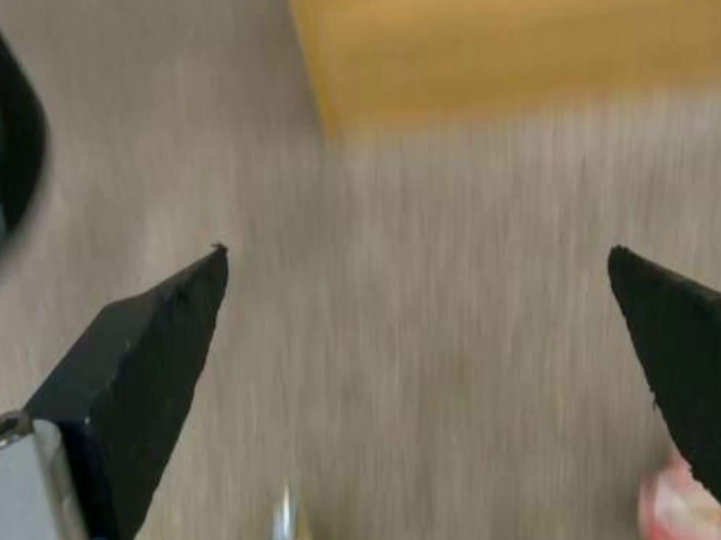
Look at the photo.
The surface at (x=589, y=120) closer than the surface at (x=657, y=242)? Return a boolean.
False

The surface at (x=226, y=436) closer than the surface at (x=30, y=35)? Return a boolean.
True

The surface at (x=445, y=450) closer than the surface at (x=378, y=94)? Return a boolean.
True

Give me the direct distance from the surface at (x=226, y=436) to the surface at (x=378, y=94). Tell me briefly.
Estimated: 10.9 inches.

